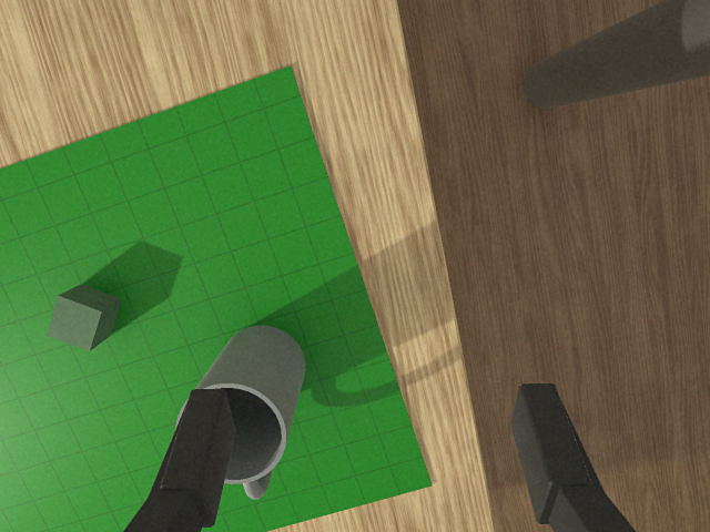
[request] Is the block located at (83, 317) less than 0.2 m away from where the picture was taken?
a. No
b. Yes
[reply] a
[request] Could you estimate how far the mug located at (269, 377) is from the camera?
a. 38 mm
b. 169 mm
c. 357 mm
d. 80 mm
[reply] c
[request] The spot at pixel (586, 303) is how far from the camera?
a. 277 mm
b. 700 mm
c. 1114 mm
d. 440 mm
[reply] c
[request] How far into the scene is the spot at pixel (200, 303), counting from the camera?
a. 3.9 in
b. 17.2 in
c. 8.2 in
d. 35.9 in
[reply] b
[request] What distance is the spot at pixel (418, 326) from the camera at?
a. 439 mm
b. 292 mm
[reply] a
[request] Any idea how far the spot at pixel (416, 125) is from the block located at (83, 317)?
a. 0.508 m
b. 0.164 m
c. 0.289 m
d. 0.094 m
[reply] c
